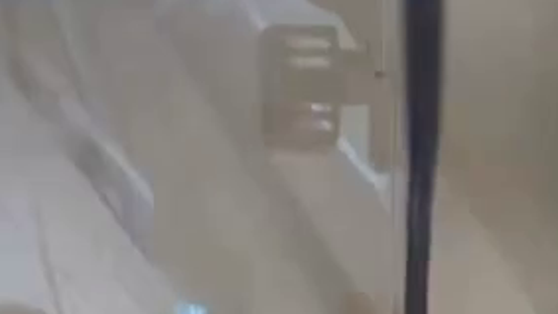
> What distance separates the point at [557, 184] from the camera? Reply in plain English.
The z-distance from the camera to the point at [557, 184] is 6.9 inches.
> is the point at [271, 135] further away than 3 inches from cam
Yes.
> How much distance separates the camera from the point at [202, 269]? Reply in plain English.
The point at [202, 269] is at a depth of 7.8 inches.
> The point at [344, 85] — depth? Reply in plain English.
From where the picture was taken, the point at [344, 85] is about 7.2 inches away.
> How far does the camera sit from the point at [279, 200]? Reply in plain English.
The estimated depth of the point at [279, 200] from the camera is 7.5 inches.
